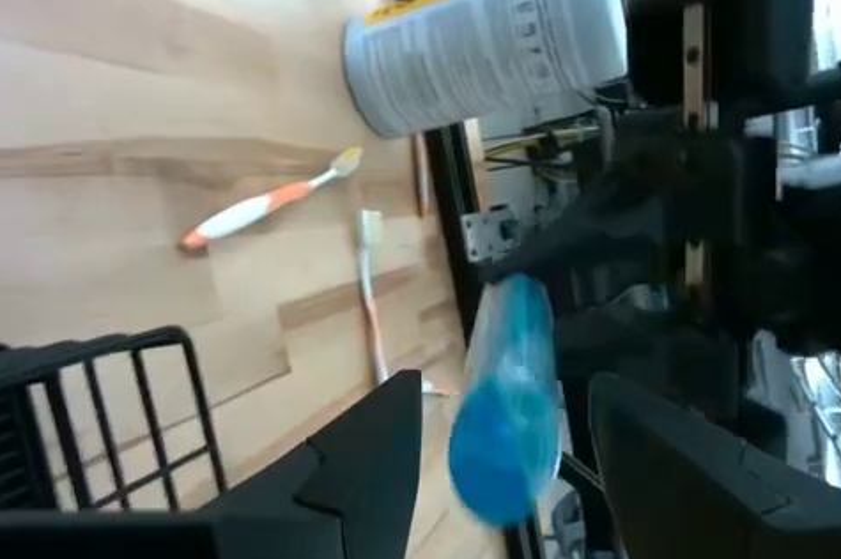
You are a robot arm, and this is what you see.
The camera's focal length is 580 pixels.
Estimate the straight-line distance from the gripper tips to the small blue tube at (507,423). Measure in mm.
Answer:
6 mm
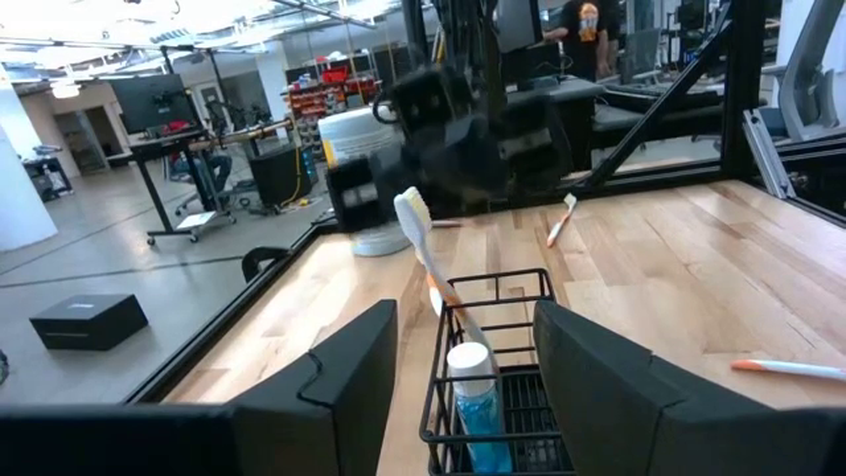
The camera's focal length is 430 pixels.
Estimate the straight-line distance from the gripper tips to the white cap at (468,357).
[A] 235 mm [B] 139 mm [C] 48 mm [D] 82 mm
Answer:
[B] 139 mm
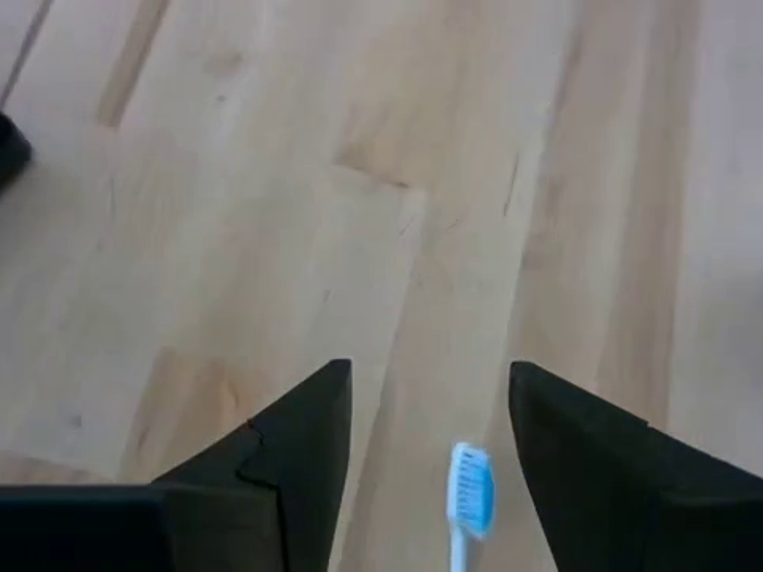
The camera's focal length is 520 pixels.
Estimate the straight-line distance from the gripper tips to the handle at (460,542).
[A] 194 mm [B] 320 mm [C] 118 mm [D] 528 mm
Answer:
[C] 118 mm
